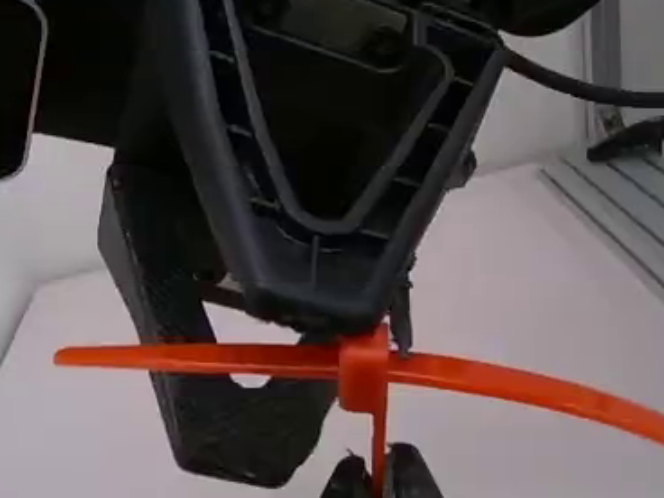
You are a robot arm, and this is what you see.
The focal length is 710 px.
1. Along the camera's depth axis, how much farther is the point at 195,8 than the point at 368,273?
22 mm.
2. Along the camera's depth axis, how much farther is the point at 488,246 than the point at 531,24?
578 mm.
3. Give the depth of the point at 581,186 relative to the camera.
826 mm.
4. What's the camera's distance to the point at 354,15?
131 mm.
